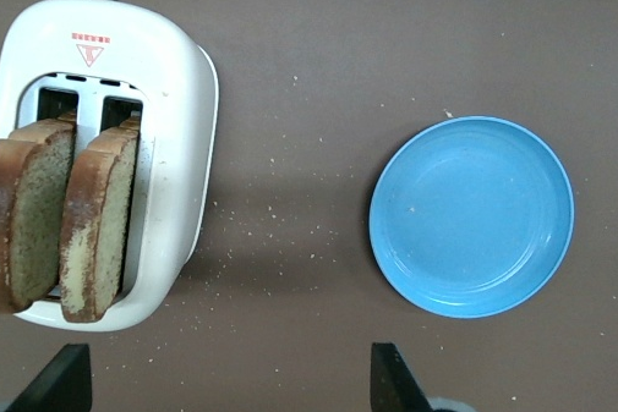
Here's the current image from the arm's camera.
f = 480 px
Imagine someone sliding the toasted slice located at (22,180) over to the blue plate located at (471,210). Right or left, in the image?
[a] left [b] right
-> b
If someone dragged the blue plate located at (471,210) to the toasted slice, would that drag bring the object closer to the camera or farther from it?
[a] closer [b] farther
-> a
